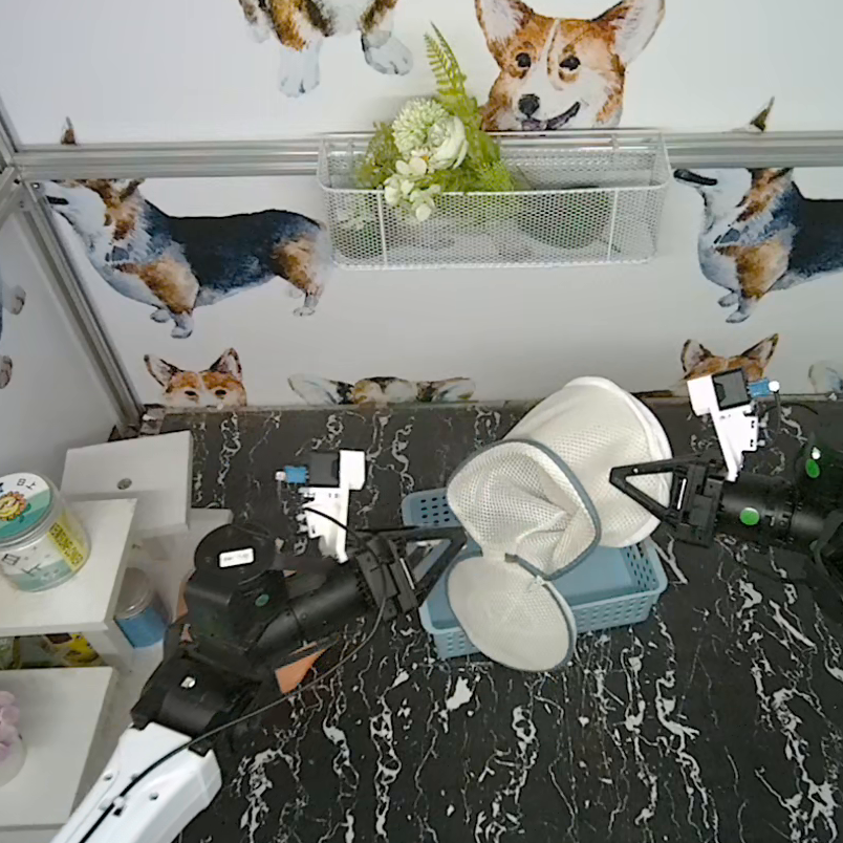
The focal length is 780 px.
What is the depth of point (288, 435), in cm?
121.3
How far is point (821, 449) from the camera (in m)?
0.585
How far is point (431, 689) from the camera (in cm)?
93.6
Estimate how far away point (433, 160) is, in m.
0.795
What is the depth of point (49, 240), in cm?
100.0
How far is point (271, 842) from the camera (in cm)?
82.7
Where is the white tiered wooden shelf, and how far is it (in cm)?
(78, 654), 92.7 cm
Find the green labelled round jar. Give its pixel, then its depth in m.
(29, 535), 0.706 m
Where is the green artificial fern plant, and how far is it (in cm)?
(436, 146), 78.9 cm
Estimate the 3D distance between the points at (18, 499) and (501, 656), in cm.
50.8
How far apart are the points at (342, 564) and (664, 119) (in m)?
0.677
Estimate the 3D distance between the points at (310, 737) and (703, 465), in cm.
55.1
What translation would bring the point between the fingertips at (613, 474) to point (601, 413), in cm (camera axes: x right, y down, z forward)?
-1.4, -5.4, -1.8
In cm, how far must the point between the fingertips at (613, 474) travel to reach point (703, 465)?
8.6
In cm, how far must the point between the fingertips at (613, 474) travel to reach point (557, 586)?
13.5
